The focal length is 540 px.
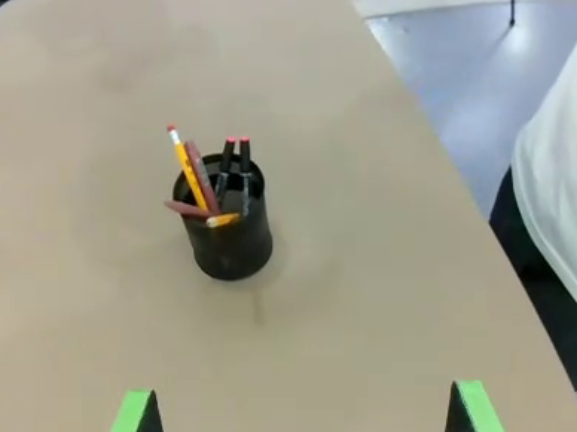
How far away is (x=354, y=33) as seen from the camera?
2.463 ft

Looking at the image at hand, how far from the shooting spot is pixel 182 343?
0.495 metres

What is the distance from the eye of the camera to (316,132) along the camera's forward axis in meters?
0.640

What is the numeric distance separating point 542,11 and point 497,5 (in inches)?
9.48

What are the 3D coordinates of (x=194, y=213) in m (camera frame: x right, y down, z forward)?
(-0.081, -0.003, 0.458)

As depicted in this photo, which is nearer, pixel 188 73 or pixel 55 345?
pixel 55 345

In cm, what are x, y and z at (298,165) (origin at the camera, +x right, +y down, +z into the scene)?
(1.1, -5.7, 61.2)

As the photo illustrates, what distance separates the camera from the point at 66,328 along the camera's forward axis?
1.671 feet

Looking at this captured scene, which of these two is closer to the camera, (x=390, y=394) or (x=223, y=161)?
(x=390, y=394)

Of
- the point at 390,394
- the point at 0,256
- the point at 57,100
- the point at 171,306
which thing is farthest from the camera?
the point at 57,100

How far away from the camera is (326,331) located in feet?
1.624

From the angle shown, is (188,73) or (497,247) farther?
(188,73)

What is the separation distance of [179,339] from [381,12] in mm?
2205

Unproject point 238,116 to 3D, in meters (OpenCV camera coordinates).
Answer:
(-0.062, -0.124, 0.664)

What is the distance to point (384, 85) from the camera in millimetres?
683

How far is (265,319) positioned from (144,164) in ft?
0.824

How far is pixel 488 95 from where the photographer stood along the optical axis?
202.9cm

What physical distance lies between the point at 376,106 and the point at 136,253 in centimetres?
34.1

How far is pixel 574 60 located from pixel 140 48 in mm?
597

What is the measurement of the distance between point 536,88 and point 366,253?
6.156 feet

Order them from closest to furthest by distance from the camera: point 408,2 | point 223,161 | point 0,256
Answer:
point 223,161 < point 0,256 < point 408,2

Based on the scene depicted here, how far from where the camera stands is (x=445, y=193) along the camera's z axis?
1.896 feet

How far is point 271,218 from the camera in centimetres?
57.2
